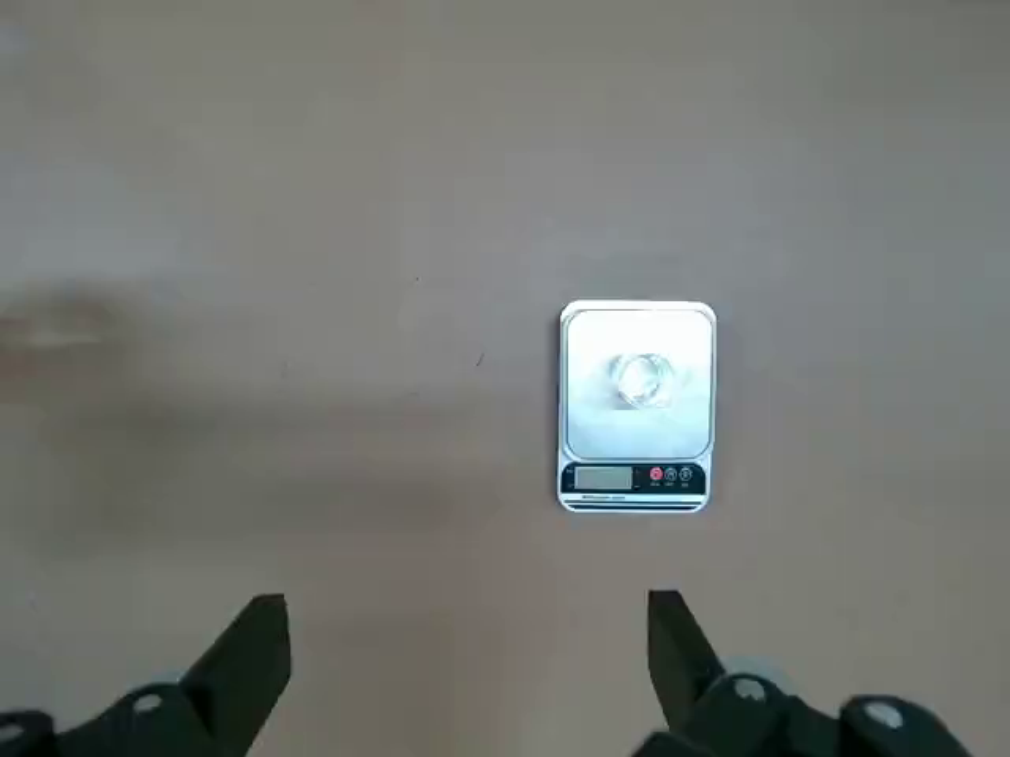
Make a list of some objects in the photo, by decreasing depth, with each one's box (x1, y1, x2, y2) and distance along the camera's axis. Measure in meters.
- clear glass cup: [609, 353, 677, 408]; 0.563 m
- white digital scale: [557, 300, 716, 513]; 0.563 m

